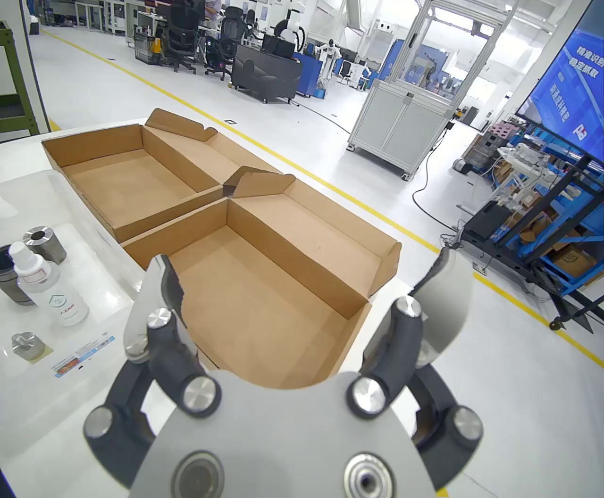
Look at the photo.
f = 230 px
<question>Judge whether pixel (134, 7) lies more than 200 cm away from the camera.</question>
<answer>Yes.</answer>
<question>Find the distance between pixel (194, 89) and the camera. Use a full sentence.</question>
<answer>The range from the camera to pixel (194, 89) is 296 cm.</answer>
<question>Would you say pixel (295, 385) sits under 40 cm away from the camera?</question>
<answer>Yes.</answer>
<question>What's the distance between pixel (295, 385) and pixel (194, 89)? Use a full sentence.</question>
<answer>Pixel (194, 89) lies at a distance from pixel (295, 385) of about 372 cm.</answer>
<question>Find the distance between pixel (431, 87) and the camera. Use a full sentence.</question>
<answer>The z-distance from the camera to pixel (431, 87) is 240 cm.</answer>
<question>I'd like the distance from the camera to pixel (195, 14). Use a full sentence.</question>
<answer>The range from the camera to pixel (195, 14) is 313 cm.</answer>
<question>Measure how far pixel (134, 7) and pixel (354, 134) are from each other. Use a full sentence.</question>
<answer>The distance of pixel (134, 7) from pixel (354, 134) is about 416 cm.</answer>
